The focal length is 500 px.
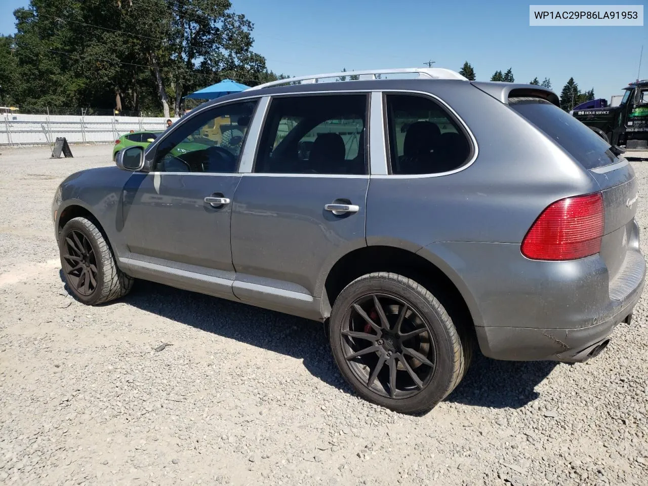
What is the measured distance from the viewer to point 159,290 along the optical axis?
501cm

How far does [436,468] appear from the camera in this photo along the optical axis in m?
2.46

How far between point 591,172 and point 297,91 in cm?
187

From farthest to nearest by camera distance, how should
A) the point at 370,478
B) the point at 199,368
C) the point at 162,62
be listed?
the point at 162,62 → the point at 199,368 → the point at 370,478

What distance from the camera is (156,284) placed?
203 inches

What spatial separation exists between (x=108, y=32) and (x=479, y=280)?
58871 millimetres

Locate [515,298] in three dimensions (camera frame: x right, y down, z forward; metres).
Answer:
(0.94, 0.27, 2.45)

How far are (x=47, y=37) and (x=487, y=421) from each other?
3125 inches

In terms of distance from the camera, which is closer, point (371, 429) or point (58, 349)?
point (371, 429)

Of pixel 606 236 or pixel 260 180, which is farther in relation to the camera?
pixel 260 180

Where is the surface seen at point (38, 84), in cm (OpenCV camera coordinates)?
(-3319, -1843, 5819)

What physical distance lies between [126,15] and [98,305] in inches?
2193

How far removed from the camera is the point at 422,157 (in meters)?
2.79

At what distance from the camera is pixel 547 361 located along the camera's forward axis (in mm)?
3438

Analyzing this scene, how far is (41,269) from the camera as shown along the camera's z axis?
5.63m

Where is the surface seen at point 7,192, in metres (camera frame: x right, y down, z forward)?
(-7.51, -1.21, 11.88)

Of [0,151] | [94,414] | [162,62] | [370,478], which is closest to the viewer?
[370,478]

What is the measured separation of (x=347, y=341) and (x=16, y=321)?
9.87 ft

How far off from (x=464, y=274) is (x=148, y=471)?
184cm

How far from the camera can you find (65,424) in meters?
2.81

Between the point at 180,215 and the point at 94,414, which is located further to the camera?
the point at 180,215

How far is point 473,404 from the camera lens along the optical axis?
3.01 m

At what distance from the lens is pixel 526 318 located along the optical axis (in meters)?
2.46
